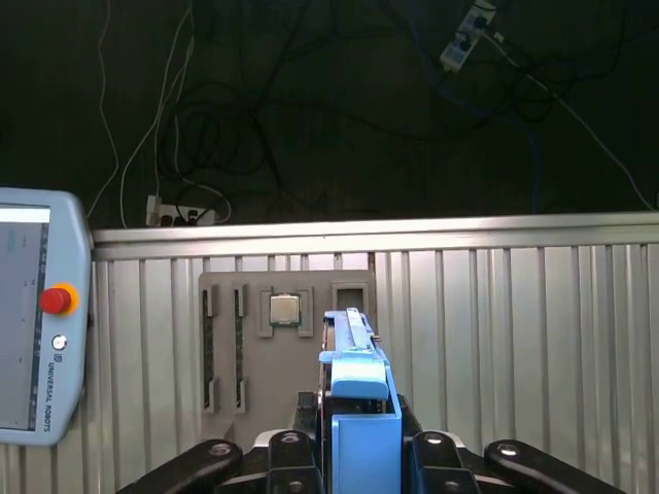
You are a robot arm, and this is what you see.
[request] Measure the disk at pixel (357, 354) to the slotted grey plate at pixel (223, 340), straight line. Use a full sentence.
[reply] The straight-line distance between the disk at pixel (357, 354) and the slotted grey plate at pixel (223, 340) is 0.366 metres.
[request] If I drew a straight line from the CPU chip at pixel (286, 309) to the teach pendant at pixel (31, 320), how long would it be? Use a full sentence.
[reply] Measured in 3D, the distance from the CPU chip at pixel (286, 309) to the teach pendant at pixel (31, 320) is 0.295 metres.
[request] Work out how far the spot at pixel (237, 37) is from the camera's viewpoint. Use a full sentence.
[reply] The estimated depth of the spot at pixel (237, 37) from the camera is 1.330 metres.
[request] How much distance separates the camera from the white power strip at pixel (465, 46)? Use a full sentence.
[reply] The camera sees the white power strip at pixel (465, 46) at a depth of 1.308 metres.
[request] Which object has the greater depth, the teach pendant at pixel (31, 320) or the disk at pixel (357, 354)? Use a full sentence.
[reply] Between the teach pendant at pixel (31, 320) and the disk at pixel (357, 354), the one lying at greater depth is the teach pendant.
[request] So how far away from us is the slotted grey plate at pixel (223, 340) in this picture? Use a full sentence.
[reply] The distance from the camera to the slotted grey plate at pixel (223, 340) comes out to 0.478 metres.
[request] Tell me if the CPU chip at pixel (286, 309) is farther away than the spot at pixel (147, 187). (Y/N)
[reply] N
